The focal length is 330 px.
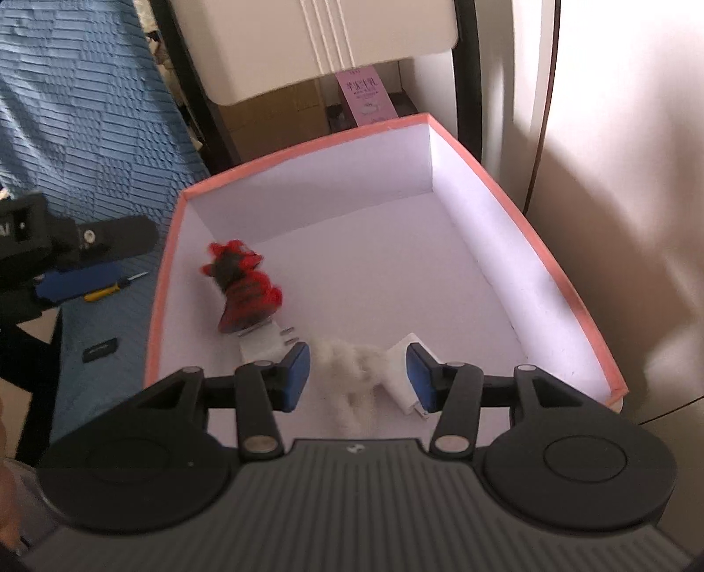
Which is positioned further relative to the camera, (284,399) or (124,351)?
(124,351)

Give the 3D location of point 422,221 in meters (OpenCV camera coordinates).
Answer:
(0.072, -0.061, 0.362)

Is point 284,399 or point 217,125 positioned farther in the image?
point 217,125

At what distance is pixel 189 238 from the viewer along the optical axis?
30.2cm

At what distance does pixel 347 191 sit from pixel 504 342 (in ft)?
0.76

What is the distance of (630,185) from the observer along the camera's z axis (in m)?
0.23

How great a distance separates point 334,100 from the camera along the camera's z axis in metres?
1.07

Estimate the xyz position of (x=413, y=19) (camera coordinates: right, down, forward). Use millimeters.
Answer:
(57, -265, 258)

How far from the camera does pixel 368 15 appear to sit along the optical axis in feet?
0.82

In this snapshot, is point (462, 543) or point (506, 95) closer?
point (462, 543)

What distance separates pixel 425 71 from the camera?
2.606 ft

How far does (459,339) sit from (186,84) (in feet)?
1.22

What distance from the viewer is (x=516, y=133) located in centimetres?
38.3

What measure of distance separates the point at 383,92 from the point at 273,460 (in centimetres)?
116.8

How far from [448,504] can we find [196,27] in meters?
0.38

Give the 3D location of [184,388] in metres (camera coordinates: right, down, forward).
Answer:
(-0.046, 0.030, 0.075)

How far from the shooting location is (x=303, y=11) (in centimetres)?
23.8

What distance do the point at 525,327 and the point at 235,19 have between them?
1.287 ft

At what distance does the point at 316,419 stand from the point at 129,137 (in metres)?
0.37

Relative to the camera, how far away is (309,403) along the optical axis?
10.57 inches

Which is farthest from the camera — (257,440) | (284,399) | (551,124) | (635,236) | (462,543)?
(551,124)

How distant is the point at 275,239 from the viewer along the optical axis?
1.269 feet

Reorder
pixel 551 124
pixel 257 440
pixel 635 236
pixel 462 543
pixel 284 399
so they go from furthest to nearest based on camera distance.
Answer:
1. pixel 551 124
2. pixel 635 236
3. pixel 284 399
4. pixel 257 440
5. pixel 462 543
